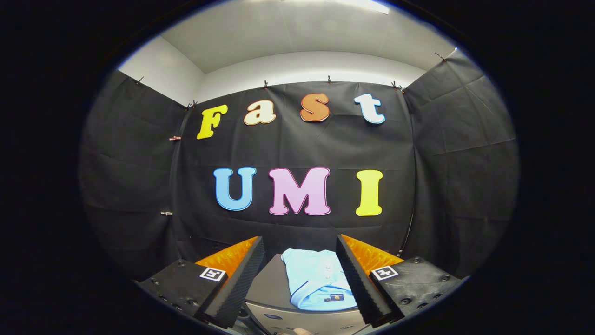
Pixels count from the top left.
### Which is farther away in this picture, the spot at pixel x=403, y=171 or the grey top-loading washing machine near x=269, y=284? Reply in plain English.
It's the spot at pixel x=403, y=171.

### Estimate the distance that separates the grey top-loading washing machine near x=269, y=284 and the spot at pixel x=428, y=170. Measure in centimetres. Reply in plain English.
It's about 105.3 cm.

### Is the spot at pixel x=389, y=91 farther from the camera than the spot at pixel x=428, y=170?
yes

### The spot at pixel x=282, y=224: more than 35 cm from the lens or not?
yes

